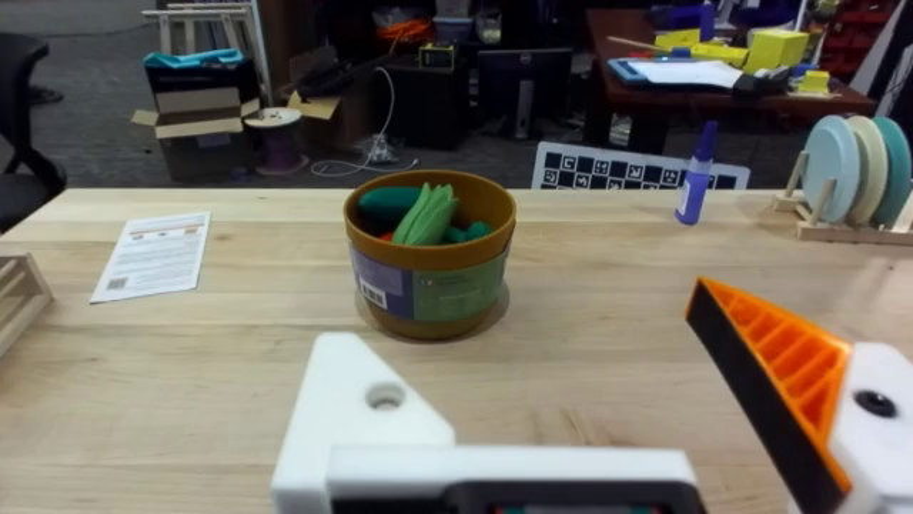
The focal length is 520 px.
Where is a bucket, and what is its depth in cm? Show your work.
Position in the image: (430, 286)
Edge pixels: (351, 254), (507, 254)
Apparent size = 507 - 351 = 156 px
Real size: about 12.4 cm
Distance = focal length * real size / apparent size = 520 * 12.4 / 156 = 41.3 cm
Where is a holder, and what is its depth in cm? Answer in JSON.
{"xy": [813, 230], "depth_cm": 56.5}
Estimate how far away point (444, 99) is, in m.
3.074
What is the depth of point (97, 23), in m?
4.813
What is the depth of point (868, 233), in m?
0.559
